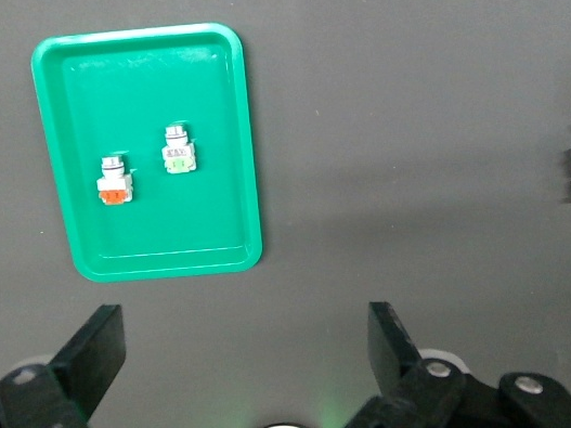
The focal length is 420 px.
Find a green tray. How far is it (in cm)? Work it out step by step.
Pixel: (111, 89)
Endpoints: (134, 30), (158, 276)
Apparent size = √((158 − 134)² + (276 − 30)²) = 247 px
Real size ≈ 32.8 cm
Depth = focal length × real size ÷ apparent size = 420 × 32.8 ÷ 247 = 55.8 cm
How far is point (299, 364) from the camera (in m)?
0.66
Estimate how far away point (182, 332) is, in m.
0.64
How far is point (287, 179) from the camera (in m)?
0.58
